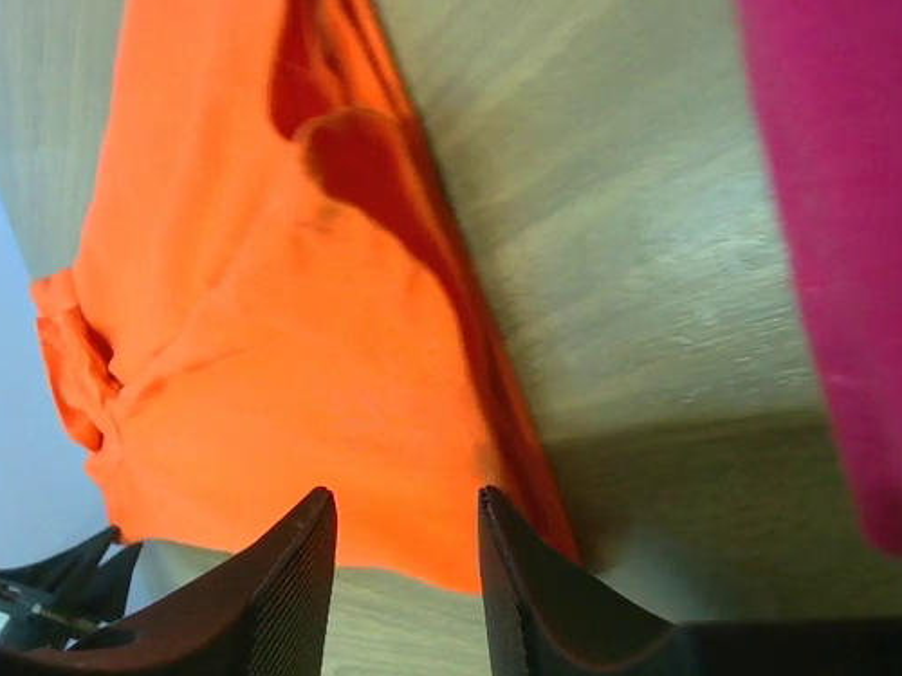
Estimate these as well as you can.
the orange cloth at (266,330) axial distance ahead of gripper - 77 mm
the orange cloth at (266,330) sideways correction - 44 mm left
